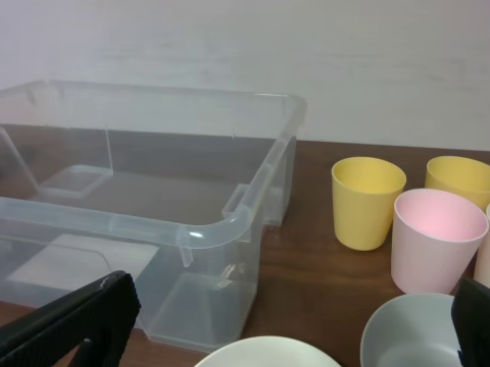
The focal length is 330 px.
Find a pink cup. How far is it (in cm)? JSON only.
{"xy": [439, 222], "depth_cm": 32.2}
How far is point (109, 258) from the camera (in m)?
0.212
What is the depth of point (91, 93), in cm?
43.3
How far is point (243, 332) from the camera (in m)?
0.275
